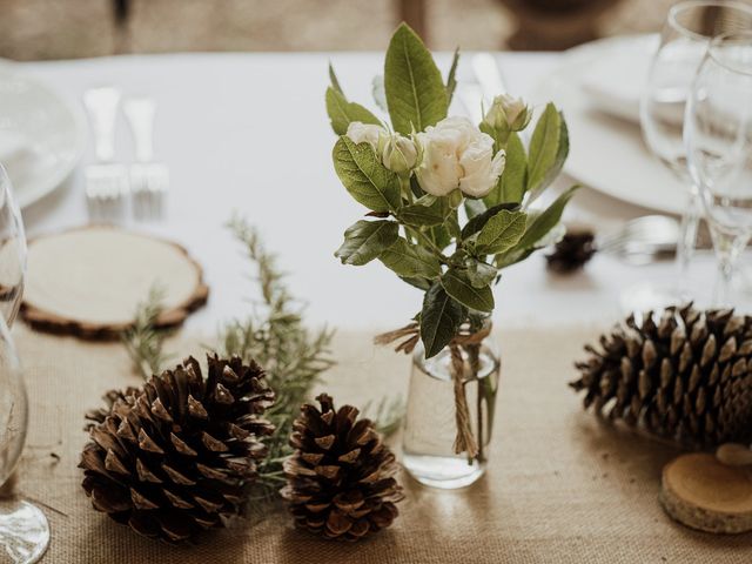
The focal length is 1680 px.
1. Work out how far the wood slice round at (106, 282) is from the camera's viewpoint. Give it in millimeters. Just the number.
974
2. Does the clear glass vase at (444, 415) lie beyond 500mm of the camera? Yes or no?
yes
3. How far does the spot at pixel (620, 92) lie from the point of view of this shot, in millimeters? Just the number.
1144
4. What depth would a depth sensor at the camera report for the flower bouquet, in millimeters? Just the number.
798
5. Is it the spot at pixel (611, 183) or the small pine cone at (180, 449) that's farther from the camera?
spot at pixel (611, 183)
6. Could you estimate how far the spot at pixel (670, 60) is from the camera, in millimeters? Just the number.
981
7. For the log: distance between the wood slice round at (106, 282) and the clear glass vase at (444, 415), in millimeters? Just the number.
247
